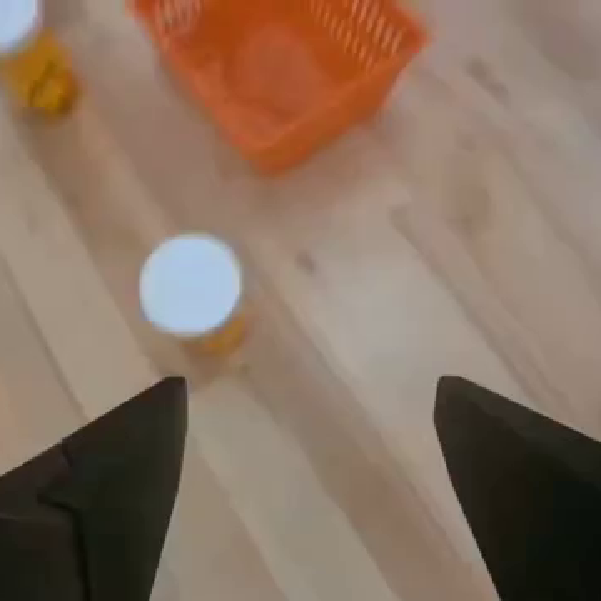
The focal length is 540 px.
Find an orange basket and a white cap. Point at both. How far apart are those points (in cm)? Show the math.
Orange basket: pixel (289, 65), depth ≈ 33.4 cm
White cap: pixel (189, 274), depth ≈ 23.3 cm
Gap in the image plane ≈ 14.3 cm
Depth gap = 33.4 − 23.3 = 10.1 cm
Distance = √(gap in the image plane² + depth gap²) = √(14.3² + 10.1²) = 17.5 cm
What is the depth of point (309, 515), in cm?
26.4
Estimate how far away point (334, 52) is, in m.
0.324
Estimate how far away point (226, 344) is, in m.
0.285
